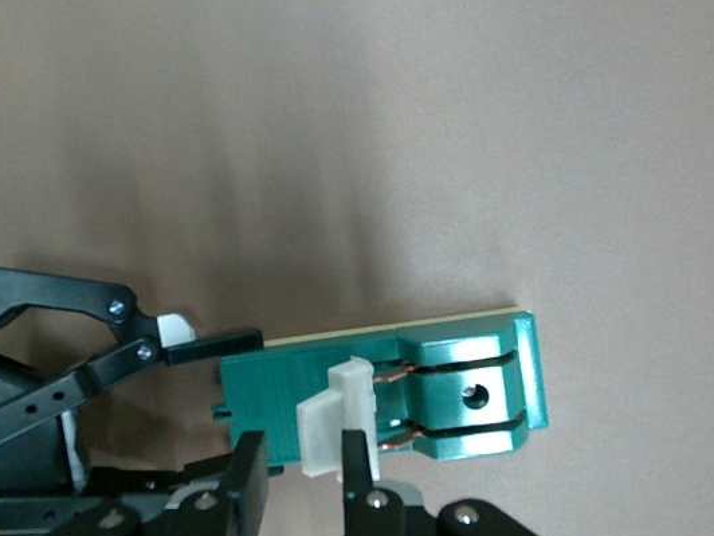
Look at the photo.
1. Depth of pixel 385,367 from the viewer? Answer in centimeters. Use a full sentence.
Along the camera's viewing axis, pixel 385,367 is 19 centimeters out.
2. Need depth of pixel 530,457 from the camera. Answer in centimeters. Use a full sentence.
Looking through the camera, pixel 530,457 is about 22 centimeters away.
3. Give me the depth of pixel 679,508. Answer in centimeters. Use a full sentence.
Pixel 679,508 sits 22 centimeters from the camera.
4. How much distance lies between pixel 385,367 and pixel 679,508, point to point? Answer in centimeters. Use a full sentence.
The distance of pixel 385,367 from pixel 679,508 is about 14 centimeters.
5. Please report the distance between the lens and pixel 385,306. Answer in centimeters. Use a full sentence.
From the look of it, pixel 385,306 is 22 centimeters from the camera.
